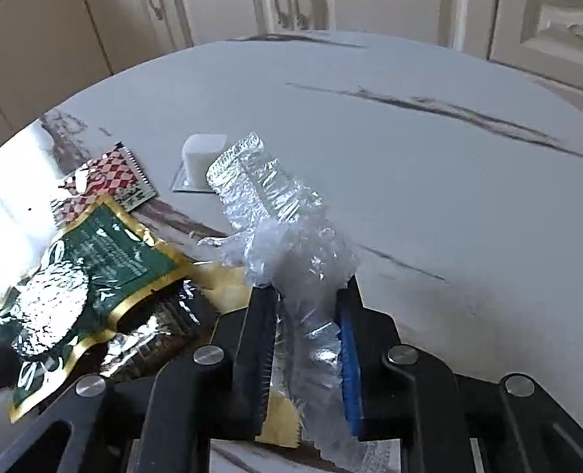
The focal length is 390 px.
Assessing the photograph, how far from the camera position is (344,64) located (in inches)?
11.04

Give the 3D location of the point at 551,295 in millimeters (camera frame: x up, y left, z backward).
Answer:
(-32, -119, -149)

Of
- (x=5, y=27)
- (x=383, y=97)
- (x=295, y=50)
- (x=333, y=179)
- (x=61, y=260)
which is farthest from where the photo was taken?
(x=5, y=27)

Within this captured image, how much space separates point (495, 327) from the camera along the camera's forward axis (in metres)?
0.147

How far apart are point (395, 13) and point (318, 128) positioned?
20.30 inches

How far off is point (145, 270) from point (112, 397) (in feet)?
0.306

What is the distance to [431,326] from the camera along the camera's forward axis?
15.3 centimetres

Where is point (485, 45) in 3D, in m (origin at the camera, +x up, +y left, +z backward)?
(0.322, -0.339, -0.550)

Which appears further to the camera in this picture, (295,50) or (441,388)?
(295,50)

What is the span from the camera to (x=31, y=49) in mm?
898

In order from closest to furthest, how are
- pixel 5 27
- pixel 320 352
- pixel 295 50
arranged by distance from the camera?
pixel 320 352, pixel 295 50, pixel 5 27

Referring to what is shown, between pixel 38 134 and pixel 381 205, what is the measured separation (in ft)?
0.969

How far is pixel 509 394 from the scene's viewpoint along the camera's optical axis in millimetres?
65

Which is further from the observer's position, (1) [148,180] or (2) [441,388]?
(1) [148,180]

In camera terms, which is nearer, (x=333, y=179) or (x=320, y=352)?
(x=320, y=352)

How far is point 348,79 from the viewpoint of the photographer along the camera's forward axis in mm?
268

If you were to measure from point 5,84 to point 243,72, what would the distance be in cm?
106.2

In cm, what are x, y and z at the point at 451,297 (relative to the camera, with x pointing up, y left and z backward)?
(-2.9, -7.0, -15.9)

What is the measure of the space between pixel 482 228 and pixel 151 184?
189 millimetres

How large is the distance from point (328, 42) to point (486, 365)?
0.284 meters

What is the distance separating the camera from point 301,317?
0.373 ft

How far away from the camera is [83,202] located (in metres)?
0.222

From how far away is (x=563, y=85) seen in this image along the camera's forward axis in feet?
1.691
